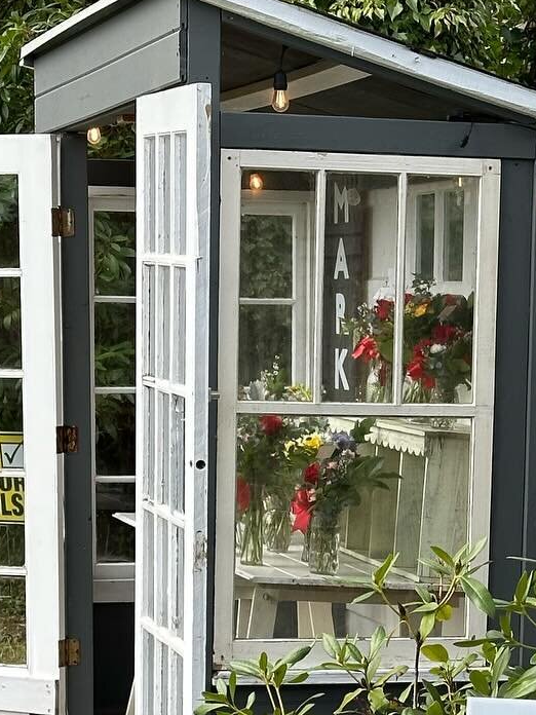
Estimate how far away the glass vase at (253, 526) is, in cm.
614.8
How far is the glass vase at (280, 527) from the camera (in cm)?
616.0
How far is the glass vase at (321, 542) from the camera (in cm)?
619.5
